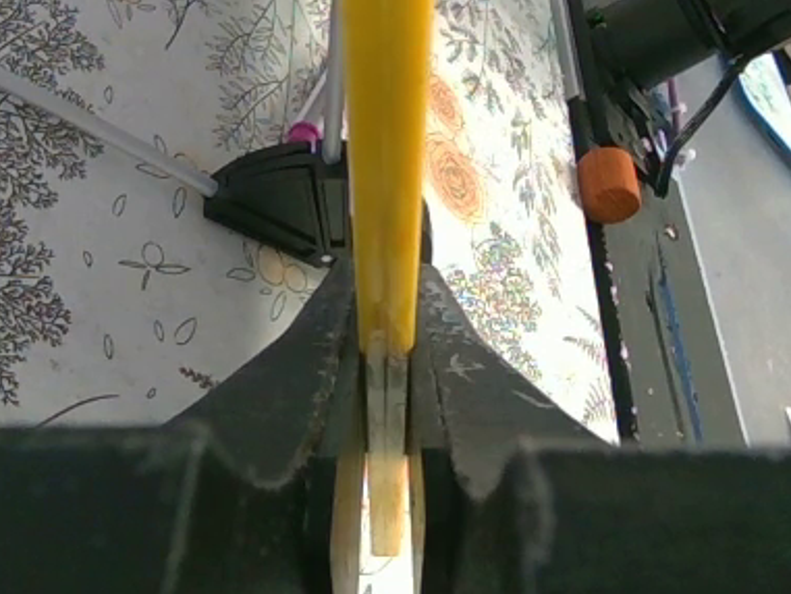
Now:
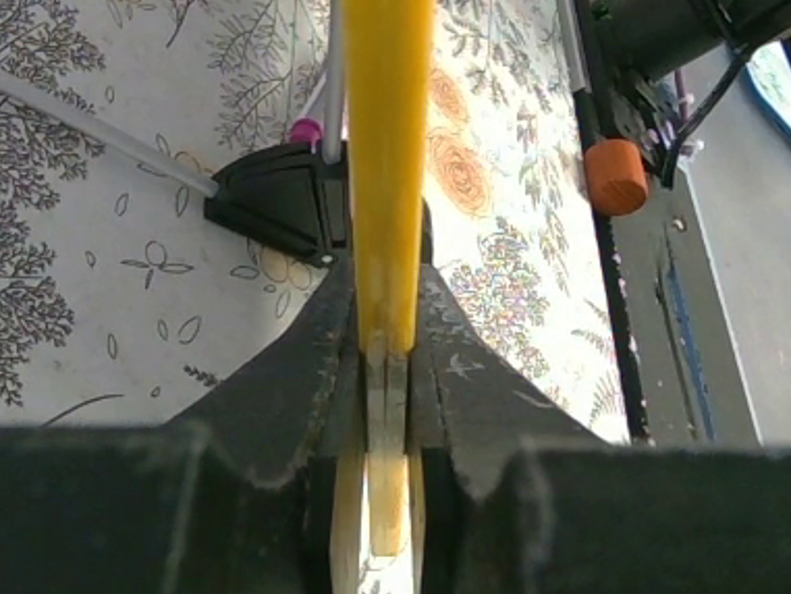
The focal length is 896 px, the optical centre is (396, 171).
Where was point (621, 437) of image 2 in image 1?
[615, 441]
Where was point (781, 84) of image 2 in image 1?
[772, 95]
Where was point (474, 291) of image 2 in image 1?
[468, 297]
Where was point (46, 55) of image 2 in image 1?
[46, 54]
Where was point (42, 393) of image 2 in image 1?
[38, 392]
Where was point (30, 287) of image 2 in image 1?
[27, 286]
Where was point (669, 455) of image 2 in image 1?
on the gripper
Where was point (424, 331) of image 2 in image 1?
on the gripper
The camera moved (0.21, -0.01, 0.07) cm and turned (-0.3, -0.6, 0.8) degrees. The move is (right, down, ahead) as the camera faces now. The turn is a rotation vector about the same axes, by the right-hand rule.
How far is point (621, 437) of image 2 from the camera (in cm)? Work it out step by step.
In image 1: (615, 441)
Lens distortion: small
Corrected for the turn = (615, 441) rotated by (0.3, 0.6, -0.8) degrees = (628, 433)
Shift in x = 628 − 621 = 7 px, too small to triangulate
Depth ≈ 37.0 cm
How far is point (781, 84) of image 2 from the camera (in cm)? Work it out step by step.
In image 1: (772, 95)
Lens distortion: small
Corrected for the turn = (772, 95) rotated by (0.3, 0.6, -0.8) degrees = (782, 85)
Shift in x = 782 − 781 = 1 px, too small to triangulate
Depth ≈ 102.3 cm
